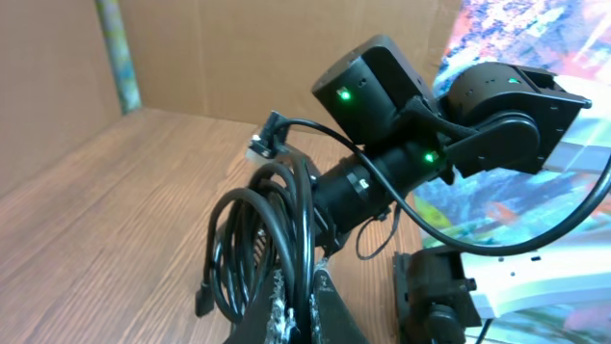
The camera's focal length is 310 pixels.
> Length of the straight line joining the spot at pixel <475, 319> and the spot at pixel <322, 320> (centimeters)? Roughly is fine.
33 centimeters
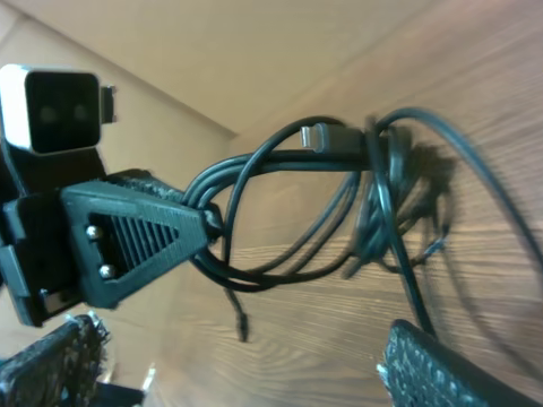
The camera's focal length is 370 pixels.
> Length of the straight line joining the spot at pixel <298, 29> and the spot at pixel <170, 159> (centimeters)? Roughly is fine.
55 centimeters
